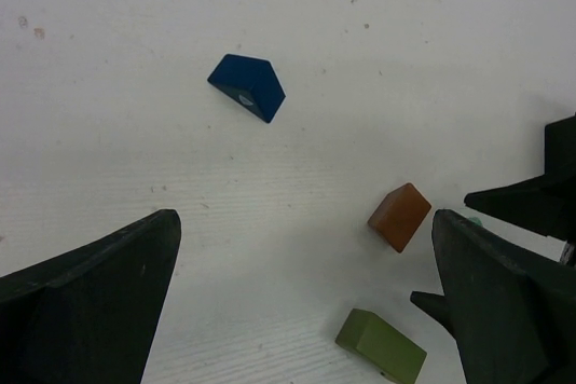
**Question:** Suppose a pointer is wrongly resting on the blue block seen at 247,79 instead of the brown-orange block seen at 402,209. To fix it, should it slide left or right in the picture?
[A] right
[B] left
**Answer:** A

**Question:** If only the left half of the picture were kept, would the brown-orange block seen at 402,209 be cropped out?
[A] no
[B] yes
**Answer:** B

